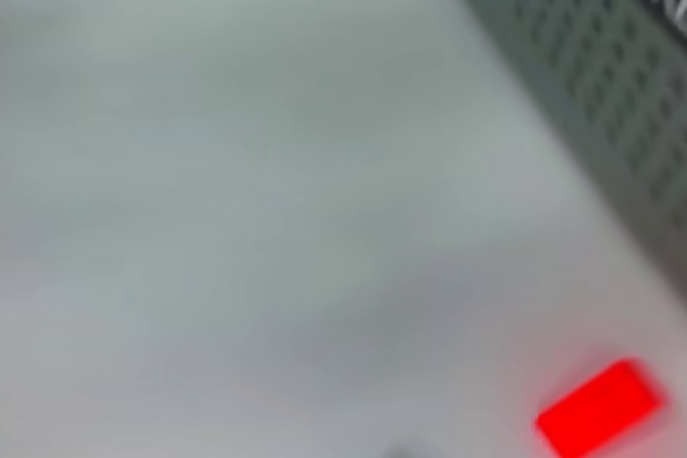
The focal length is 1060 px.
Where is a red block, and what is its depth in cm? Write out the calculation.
Location: (619, 395)
Edge pixels: (551, 444), (648, 379)
Size in pixels = sqrt((648 - 551)^2 + (444 - 379)^2) = 117 px
Physical size: about 3.2 cm
Depth = focal length * physical size / size in pixels = 1060 * 3.2 / 117 = 29.0 cm
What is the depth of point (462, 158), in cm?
35.6
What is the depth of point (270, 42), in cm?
38.6
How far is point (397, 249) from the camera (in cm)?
34.0
